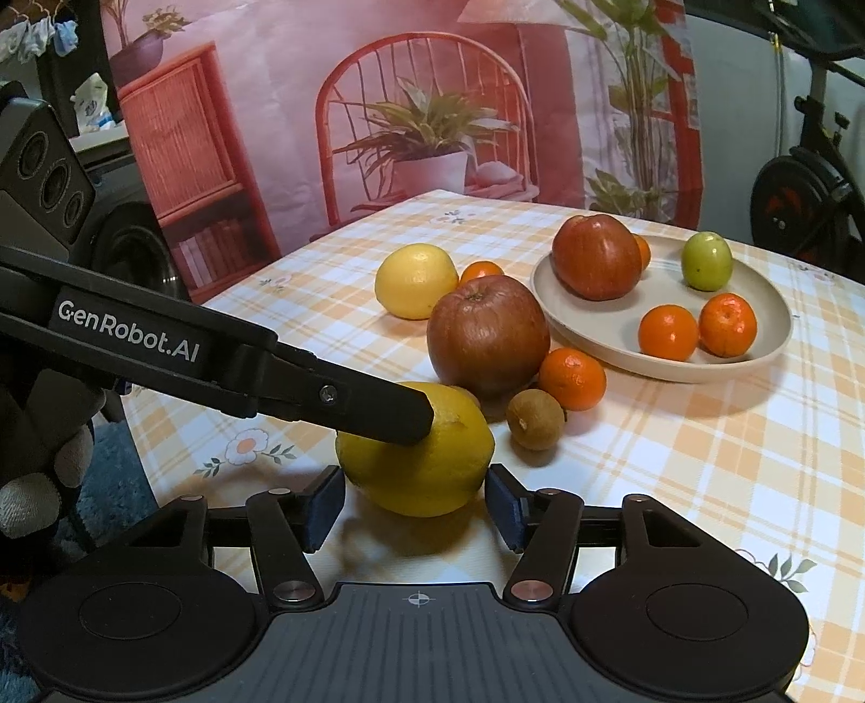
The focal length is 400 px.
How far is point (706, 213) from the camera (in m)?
1.077
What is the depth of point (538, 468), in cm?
17.8
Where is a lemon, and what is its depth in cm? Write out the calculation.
Location: (427, 479)
Opposite edges: (366, 495), (479, 410)
Apparent size = √((479 - 366)² + (495 - 410)²) = 141 px
True size ≈ 4.8 cm
Distance from the camera = focal length × true size / apparent size = 400 × 4.8 / 141 = 13.6 cm
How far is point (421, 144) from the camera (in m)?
0.653
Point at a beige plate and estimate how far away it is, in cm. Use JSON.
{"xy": [605, 328], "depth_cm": 24.5}
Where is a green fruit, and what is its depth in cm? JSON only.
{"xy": [707, 257], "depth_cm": 23.6}
